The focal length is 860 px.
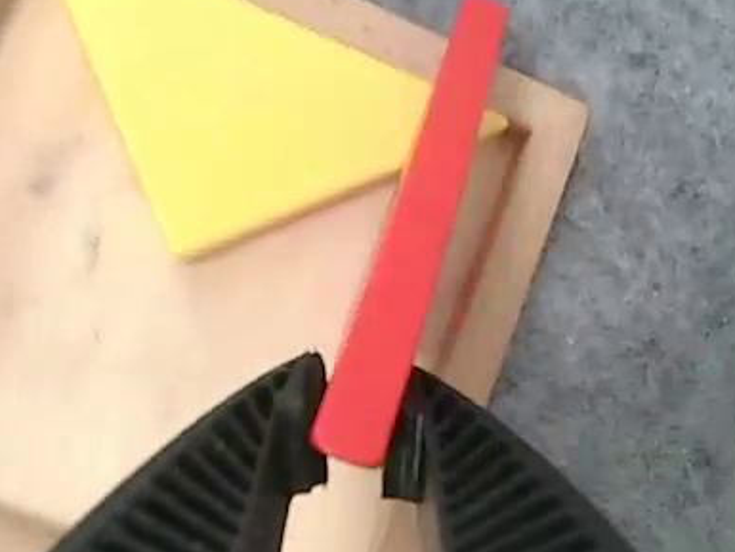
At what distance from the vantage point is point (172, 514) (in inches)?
3.72

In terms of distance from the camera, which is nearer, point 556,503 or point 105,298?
point 556,503

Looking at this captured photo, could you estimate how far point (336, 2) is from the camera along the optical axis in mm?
165

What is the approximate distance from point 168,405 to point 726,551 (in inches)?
4.48

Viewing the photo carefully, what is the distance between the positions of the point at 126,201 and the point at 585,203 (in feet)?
0.298

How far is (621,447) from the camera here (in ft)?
0.564

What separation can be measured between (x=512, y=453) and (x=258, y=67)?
3.55 inches

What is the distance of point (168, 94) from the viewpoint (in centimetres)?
15.9

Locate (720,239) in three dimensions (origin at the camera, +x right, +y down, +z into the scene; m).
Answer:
(0.075, -0.008, 0.179)

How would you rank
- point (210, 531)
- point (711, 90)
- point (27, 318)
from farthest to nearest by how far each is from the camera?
point (711, 90)
point (27, 318)
point (210, 531)

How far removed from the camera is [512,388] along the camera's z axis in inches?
6.71

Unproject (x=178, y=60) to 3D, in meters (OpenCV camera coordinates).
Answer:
(-0.035, -0.040, 0.159)

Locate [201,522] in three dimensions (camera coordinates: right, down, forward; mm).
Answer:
(-18, 26, 94)

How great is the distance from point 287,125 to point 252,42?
0.017 m

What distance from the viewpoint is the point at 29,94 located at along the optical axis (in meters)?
0.163

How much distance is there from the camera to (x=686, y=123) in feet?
0.592

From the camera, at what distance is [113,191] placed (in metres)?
0.163

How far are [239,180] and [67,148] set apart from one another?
0.108ft

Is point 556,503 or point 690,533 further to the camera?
point 690,533

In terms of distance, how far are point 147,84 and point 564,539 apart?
0.110m

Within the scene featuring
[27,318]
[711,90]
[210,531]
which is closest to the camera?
[210,531]

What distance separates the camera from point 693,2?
0.183 m
